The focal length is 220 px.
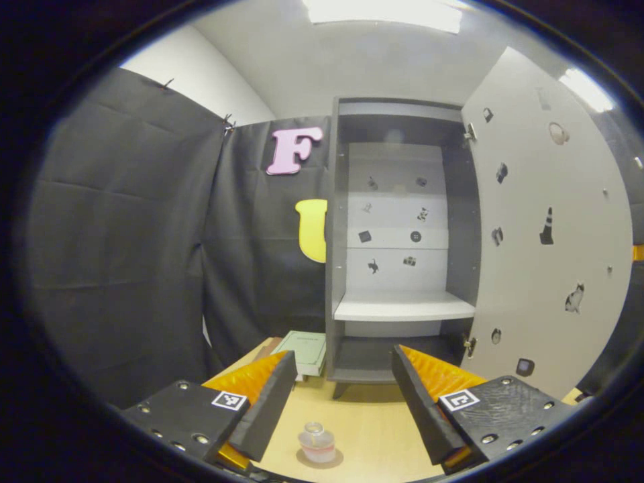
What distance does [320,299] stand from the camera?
2.987 ft

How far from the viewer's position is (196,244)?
961 millimetres

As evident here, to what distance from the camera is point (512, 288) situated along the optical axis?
25.9 cm

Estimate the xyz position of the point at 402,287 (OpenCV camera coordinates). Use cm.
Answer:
(28.1, 18.5, 70.3)

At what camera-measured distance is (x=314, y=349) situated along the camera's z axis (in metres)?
0.642

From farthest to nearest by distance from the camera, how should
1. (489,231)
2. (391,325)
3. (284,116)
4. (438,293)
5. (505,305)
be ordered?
1. (284,116)
2. (391,325)
3. (438,293)
4. (489,231)
5. (505,305)

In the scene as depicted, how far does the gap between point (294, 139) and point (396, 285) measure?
3.192 ft

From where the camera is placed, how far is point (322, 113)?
7.558 feet

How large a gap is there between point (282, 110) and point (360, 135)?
2.385m

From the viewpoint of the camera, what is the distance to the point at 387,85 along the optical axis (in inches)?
66.65

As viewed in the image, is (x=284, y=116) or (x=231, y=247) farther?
(x=284, y=116)

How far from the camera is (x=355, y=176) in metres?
0.763

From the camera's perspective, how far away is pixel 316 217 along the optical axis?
953 mm

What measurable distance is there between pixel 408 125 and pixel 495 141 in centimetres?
31.7

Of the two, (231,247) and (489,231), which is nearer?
(489,231)

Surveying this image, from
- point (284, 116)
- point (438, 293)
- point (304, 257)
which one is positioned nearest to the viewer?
point (438, 293)

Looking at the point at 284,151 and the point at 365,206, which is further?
the point at 284,151

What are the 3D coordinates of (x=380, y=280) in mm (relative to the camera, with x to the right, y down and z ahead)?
(203, 158, 723)

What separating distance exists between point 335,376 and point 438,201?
734mm

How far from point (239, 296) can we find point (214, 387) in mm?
965

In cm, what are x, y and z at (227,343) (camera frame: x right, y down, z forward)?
(-51.2, 59.2, 92.7)

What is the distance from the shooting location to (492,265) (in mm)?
341

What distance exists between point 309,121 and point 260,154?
35.9 centimetres
